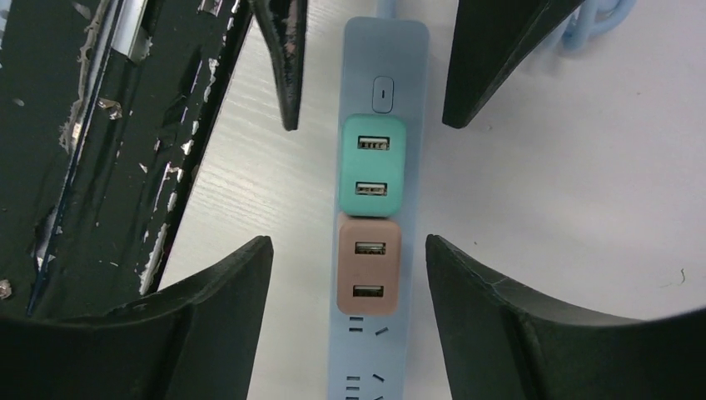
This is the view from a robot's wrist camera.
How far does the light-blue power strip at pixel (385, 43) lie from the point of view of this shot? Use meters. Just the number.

0.179

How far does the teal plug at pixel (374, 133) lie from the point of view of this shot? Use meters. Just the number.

0.139

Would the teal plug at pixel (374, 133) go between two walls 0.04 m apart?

Yes

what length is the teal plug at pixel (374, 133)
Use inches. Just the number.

1.6

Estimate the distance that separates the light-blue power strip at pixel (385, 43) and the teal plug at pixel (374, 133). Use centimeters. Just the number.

6.6

